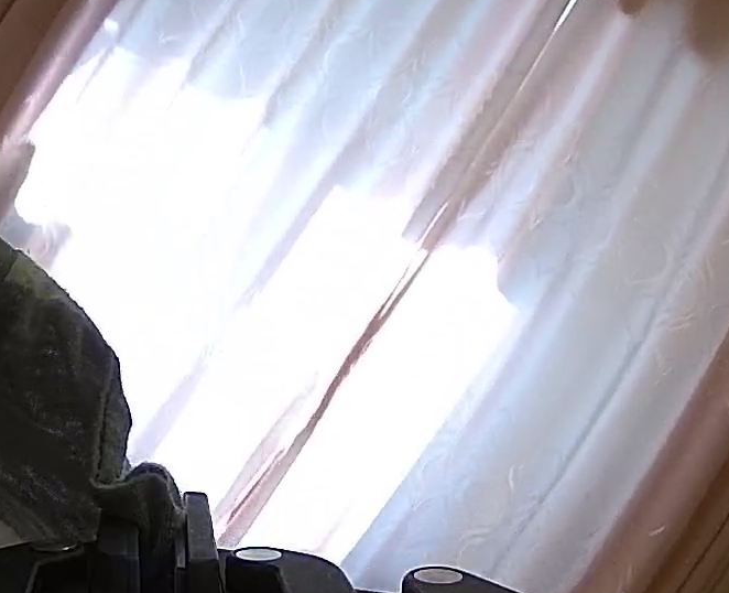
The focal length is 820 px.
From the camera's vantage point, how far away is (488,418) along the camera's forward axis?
2015 mm

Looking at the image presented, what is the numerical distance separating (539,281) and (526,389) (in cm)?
26.6

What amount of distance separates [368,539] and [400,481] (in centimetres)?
16.5

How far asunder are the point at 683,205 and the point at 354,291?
0.911m

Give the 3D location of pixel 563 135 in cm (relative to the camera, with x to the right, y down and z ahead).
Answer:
(52.6, -41.2, 207.4)

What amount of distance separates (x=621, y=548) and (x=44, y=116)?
1.904 m

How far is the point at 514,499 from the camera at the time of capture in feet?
6.554

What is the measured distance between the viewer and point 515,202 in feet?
6.744

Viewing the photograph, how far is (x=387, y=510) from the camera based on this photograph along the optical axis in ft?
6.528

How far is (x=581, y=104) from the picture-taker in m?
2.083

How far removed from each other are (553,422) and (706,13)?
3.974ft

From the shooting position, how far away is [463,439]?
2.009m

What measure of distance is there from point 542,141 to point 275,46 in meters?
0.728

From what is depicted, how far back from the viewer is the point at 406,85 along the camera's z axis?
6.783ft

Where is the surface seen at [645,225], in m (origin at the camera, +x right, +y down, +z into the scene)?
(0.741, -0.185, 2.061)

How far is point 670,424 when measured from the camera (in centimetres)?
200.9

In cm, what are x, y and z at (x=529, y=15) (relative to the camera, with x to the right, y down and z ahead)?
(46.3, -73.5, 208.7)

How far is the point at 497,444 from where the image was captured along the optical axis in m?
2.009
